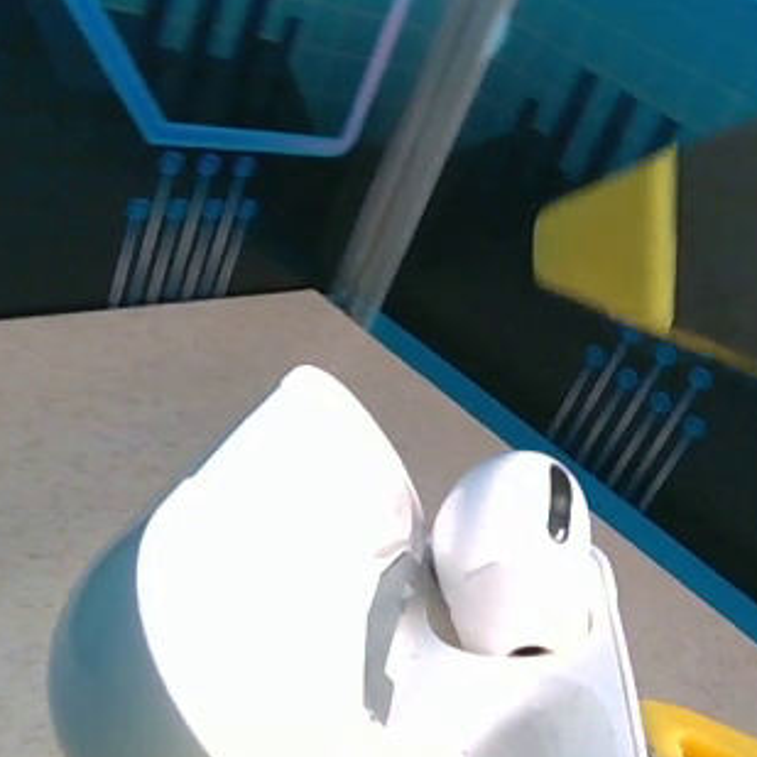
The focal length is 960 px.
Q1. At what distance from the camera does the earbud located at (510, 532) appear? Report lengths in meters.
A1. 0.082

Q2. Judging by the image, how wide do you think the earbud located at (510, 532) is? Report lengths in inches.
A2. 0.6

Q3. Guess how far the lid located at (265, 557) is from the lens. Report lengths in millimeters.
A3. 70

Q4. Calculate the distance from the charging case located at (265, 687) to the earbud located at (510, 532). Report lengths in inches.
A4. 1.1

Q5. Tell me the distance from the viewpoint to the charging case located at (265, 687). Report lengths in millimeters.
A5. 61

